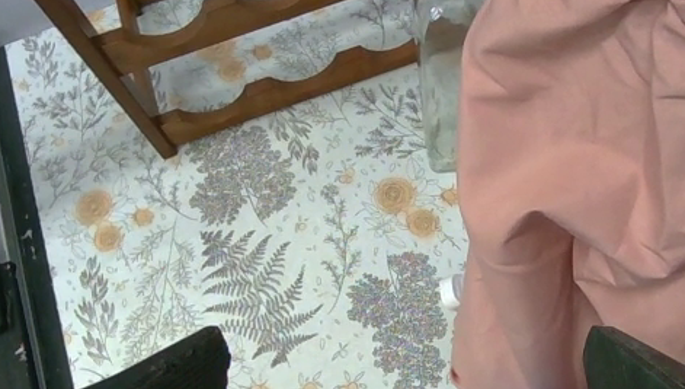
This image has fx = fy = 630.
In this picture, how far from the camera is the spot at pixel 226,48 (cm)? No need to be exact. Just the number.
73
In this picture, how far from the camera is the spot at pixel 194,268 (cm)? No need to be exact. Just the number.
61
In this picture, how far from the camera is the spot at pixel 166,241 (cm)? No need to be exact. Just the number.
63
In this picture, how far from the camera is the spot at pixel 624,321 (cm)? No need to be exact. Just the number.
34
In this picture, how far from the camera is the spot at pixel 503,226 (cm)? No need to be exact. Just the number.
30
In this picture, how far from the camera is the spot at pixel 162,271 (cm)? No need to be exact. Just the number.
61
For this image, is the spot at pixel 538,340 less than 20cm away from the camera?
No.
